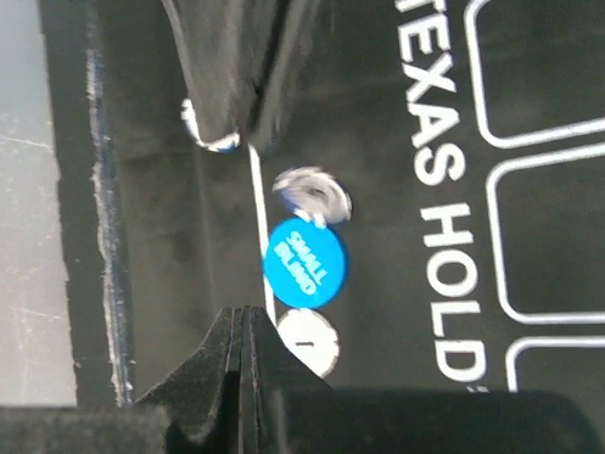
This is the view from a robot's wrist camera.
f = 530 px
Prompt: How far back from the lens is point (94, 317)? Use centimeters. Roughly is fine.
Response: 38 centimeters

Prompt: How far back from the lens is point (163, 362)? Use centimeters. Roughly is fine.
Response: 35 centimeters

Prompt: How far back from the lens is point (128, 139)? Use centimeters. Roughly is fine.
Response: 37 centimeters

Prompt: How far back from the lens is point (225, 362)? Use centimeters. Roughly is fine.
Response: 10 centimeters

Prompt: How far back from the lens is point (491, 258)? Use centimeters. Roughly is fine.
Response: 25 centimeters

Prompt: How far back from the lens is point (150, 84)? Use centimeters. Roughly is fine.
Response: 36 centimeters

